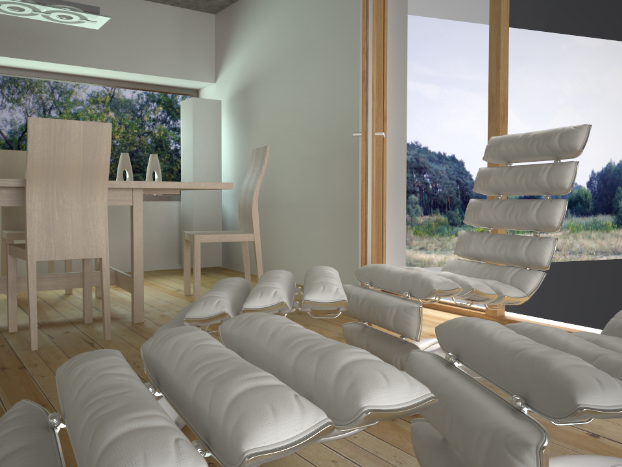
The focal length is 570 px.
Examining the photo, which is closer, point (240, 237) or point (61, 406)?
point (61, 406)

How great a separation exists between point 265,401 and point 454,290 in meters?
1.42

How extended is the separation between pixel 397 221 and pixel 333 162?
62cm

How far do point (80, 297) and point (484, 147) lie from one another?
17.3 metres

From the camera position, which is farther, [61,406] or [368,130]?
[368,130]

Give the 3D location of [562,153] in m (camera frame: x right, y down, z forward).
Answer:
(1.03, -0.33, 2.36)

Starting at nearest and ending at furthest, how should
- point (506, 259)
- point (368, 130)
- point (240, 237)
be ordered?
point (506, 259) < point (368, 130) < point (240, 237)

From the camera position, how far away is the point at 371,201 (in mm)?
2997

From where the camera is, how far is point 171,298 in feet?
12.6

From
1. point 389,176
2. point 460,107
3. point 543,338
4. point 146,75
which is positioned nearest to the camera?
point 543,338

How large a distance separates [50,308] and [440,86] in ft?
55.2

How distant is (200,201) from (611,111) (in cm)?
342

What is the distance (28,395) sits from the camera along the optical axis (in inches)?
76.8

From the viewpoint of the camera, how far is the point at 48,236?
8.45 feet

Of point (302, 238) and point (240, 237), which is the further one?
point (302, 238)

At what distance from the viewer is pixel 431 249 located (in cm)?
1867

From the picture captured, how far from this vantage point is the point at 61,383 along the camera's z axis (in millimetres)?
994

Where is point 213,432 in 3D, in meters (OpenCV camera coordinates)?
(-0.13, 0.26, 0.77)

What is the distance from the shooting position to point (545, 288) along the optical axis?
9.56ft

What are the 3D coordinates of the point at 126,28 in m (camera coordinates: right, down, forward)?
(-1.64, -1.82, 5.04)

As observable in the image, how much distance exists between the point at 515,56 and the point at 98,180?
7.20ft

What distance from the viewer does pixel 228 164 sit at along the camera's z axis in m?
5.39

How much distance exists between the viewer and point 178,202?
541 centimetres
